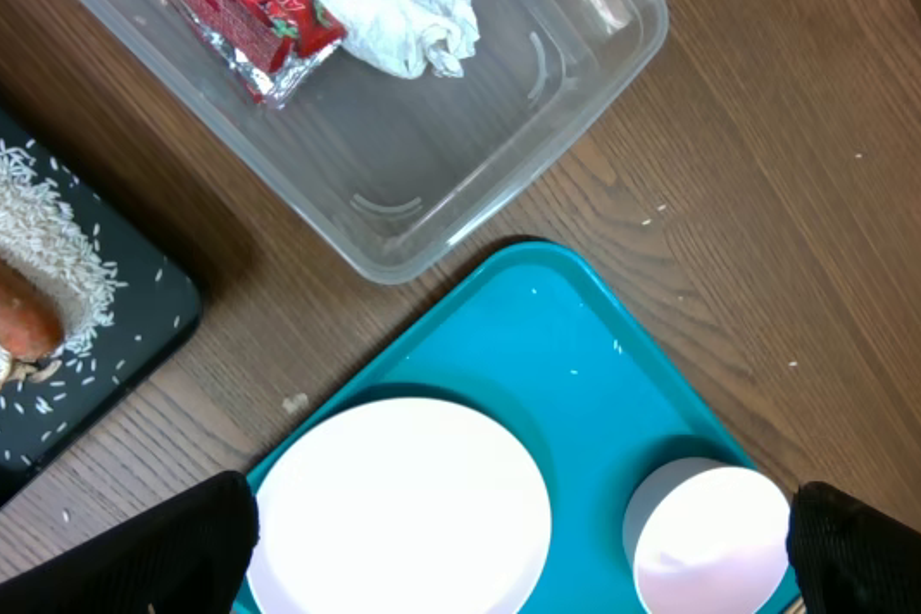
Prompt: lateral delta fingertips to the white napkin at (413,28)
Answer in a sentence.
Response: The off-center distance of the white napkin from the gripper centerline is 2.2 in to the left.

Prompt: How far should the hand move laterally to line up with the teal tray at (528,347)? Answer in a sentence.
Response: The arm's lateral step to align the jaws with the teal tray at (528,347) is 0.1 in to the right.

Prompt: Distance from the end of the fingers to the black tray at (156,306), please. Reply in plain English.
Response: Straight-line range from the fingertips to the black tray at (156,306): 11.2 in.

Prompt: Vertically, in the gripper's view, how far is the white napkin from the jaws' center line? Answer in a sentence.
Response: In the wrist view, the vertical jog that puts the tool tip in line with the white napkin is 2.9 in up.

Prompt: How far should the end effector advance along its axis to be level with the white napkin? Answer in a sentence.
Response: In the pointing direction, the distance still to close between the jaws and the white napkin is 9.4 in.

